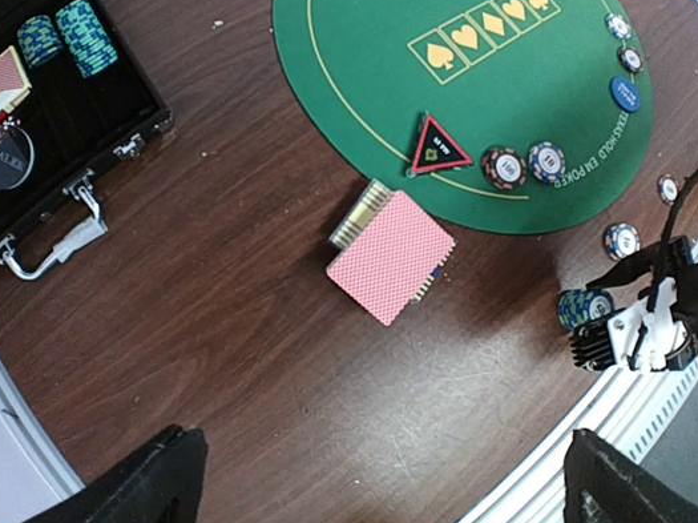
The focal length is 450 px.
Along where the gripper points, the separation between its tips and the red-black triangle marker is 33.6 cm.
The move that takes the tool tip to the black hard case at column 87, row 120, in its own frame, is 26.5 cm to the left, 3.5 cm up and 28.6 cm forward.
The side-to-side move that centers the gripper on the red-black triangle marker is 5.4 cm to the right.
